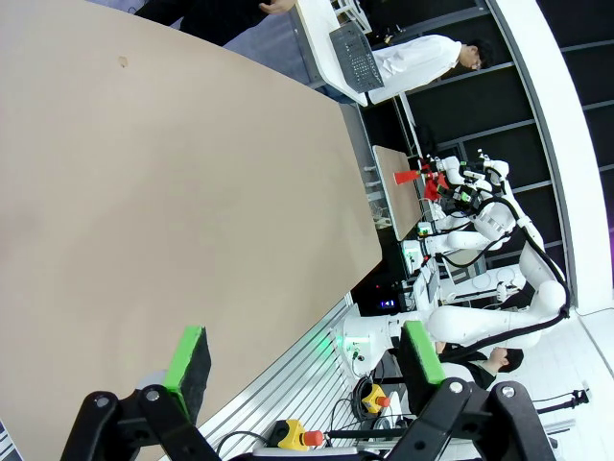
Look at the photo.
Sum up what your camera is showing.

It is a sideways view of an indoor robot workspace with a wide tan table, white robot arms and several people in the background.

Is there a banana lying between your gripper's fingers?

No, there is nothing between the gripper's fingers.

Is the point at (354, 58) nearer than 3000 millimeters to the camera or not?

yes

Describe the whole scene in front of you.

A large, mostly bare tan tabletop fills much of the view, with my black gripper and its green-tipped fingers at the edge. Beyond it are white robot arms, a smaller table with something red near it, and a laptop on a white desk. A few people are around the room, including one in a white top, and the view is turned on its side.

